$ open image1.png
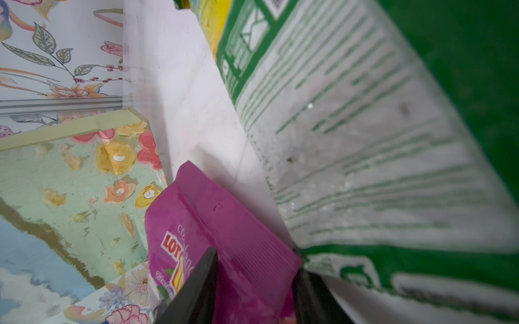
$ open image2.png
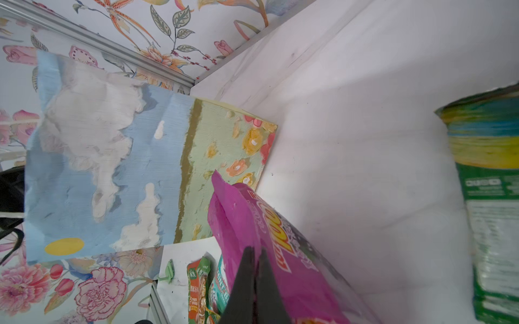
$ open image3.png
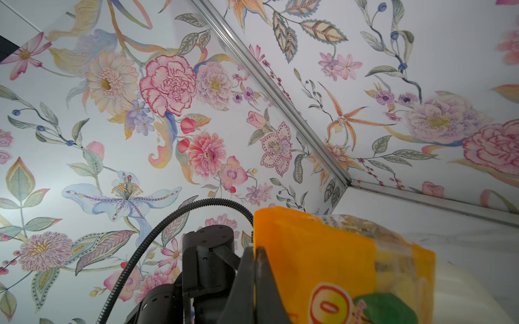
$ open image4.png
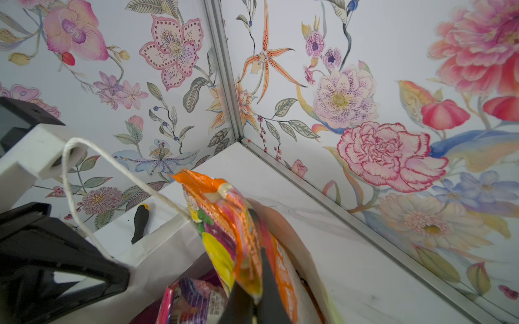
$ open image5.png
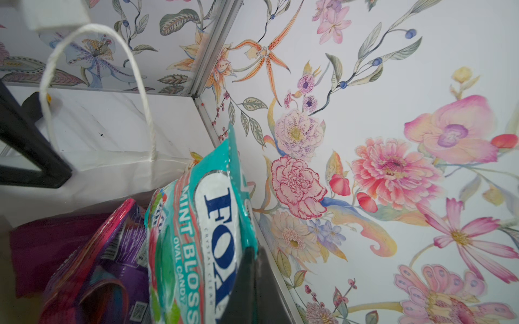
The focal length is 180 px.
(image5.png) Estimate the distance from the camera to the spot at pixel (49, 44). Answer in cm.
38.1 centimetres
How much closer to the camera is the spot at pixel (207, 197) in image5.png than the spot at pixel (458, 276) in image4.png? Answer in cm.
20.2 centimetres
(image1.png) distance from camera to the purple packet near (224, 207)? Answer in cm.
11.5 centimetres
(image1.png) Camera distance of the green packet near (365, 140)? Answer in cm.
4.0 centimetres
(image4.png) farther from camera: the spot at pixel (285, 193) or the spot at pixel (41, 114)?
the spot at pixel (285, 193)
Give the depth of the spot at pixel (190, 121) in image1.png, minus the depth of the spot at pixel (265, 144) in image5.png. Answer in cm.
-31.0 centimetres
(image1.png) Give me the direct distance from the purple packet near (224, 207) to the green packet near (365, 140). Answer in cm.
9.4 centimetres
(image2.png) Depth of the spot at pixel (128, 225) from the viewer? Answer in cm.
21.7 centimetres
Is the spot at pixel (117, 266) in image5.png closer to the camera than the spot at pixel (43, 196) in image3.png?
yes
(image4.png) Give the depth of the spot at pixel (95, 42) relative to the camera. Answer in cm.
36.4 centimetres
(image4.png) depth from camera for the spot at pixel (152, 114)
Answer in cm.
49.1 centimetres
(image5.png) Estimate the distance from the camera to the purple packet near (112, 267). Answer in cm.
16.6 centimetres
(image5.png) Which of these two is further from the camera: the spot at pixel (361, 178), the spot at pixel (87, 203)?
the spot at pixel (361, 178)
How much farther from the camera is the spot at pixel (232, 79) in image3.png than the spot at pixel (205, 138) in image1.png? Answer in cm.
42.4 centimetres
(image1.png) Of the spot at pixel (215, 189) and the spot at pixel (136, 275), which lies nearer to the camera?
the spot at pixel (215, 189)
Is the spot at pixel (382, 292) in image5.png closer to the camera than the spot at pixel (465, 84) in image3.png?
no
